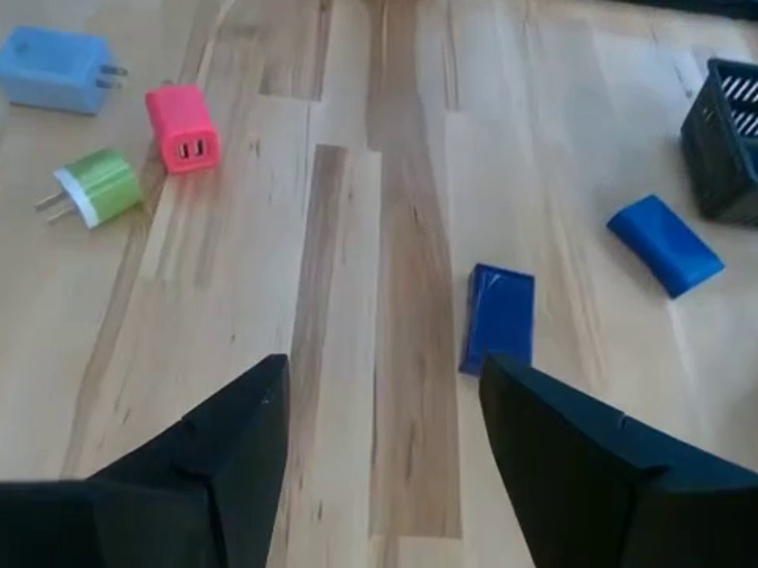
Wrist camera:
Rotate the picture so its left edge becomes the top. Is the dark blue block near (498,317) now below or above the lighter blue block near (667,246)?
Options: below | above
above
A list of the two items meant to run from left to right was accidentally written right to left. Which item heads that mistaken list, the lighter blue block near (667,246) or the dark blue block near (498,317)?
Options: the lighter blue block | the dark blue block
the lighter blue block
